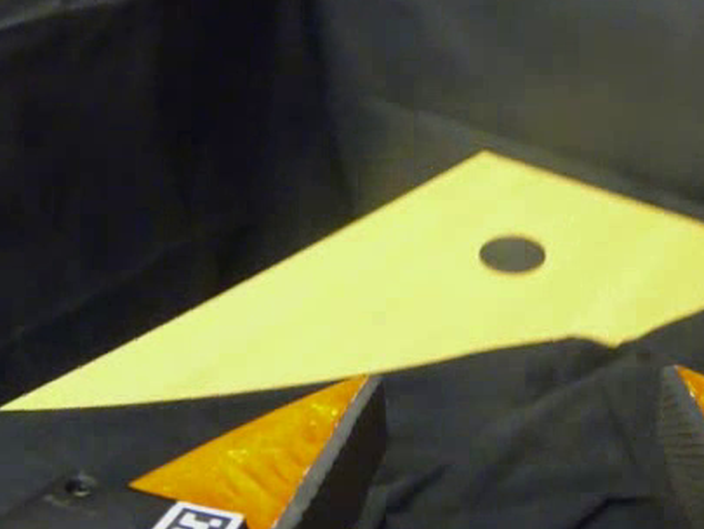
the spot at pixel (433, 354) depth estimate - 33.8 centimeters
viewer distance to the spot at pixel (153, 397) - 32.4 centimeters
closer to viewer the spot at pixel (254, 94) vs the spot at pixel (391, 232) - the spot at pixel (391, 232)
